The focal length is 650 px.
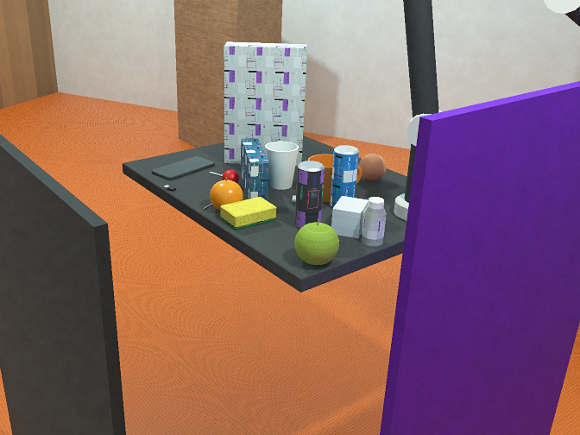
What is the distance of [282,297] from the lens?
8.171 ft

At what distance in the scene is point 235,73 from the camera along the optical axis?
1.568m

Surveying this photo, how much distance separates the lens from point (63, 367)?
1125mm

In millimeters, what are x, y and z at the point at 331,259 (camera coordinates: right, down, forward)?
(75, 75, 1177)

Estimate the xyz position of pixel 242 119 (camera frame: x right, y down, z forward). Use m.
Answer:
(-0.117, -0.244, 1.615)

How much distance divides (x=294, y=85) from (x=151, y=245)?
1.469 m

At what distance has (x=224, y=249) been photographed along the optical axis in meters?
2.825

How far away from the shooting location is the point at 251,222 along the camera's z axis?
1323mm

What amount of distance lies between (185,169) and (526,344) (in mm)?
859

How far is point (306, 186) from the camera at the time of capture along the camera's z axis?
50.35 inches

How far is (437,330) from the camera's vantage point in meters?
1.017

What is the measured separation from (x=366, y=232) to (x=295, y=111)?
1.528ft

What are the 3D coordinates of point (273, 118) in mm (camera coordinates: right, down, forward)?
(-42, -245, 1613)

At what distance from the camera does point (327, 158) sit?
4.954 feet

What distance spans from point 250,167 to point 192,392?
87.4 centimetres

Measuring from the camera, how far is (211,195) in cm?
136.7

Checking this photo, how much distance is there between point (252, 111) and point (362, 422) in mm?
948

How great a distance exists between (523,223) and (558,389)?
0.548 meters
